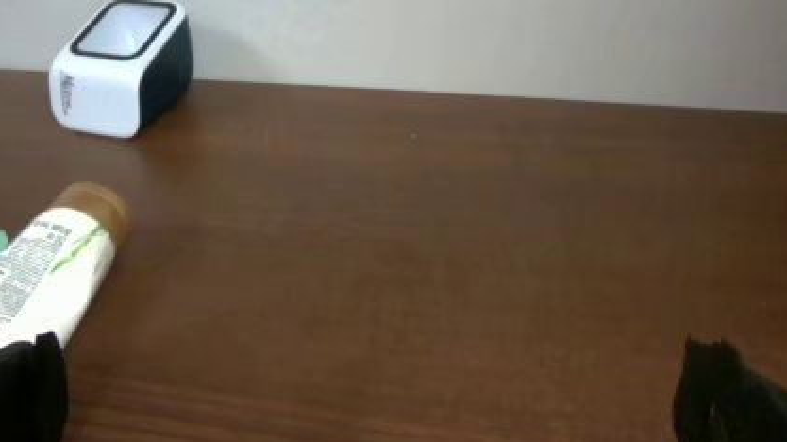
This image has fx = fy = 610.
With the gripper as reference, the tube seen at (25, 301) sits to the left.
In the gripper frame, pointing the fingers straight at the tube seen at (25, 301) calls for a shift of 0.16 metres to the left and 0.12 metres down.
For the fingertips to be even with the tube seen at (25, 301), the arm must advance 0.17 metres.
